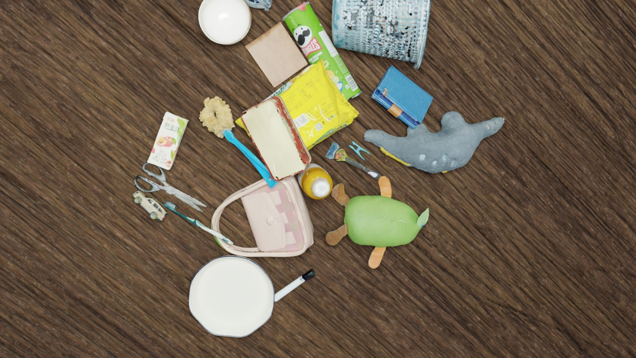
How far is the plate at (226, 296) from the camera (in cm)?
110.8
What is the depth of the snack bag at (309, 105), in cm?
102.8
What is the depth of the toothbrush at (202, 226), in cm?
107.5
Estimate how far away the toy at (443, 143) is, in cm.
109.8
